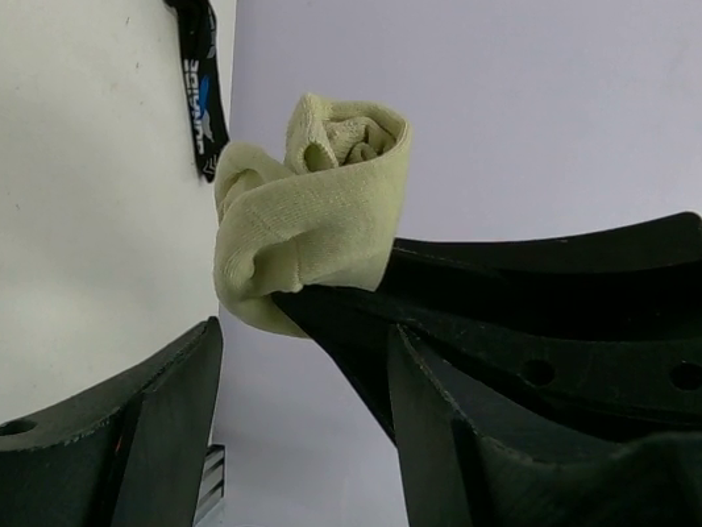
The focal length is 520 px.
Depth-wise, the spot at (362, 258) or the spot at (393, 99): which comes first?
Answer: spot at (362, 258)
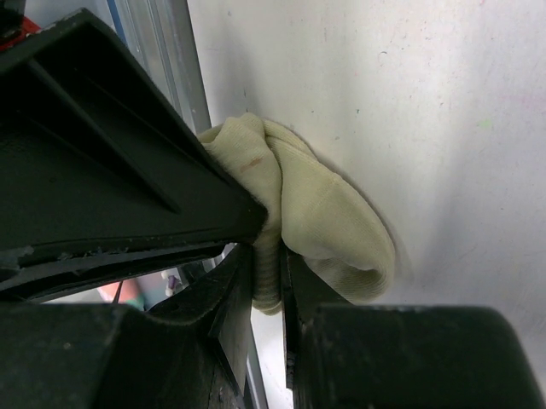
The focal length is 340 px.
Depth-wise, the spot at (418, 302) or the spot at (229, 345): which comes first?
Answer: spot at (229, 345)
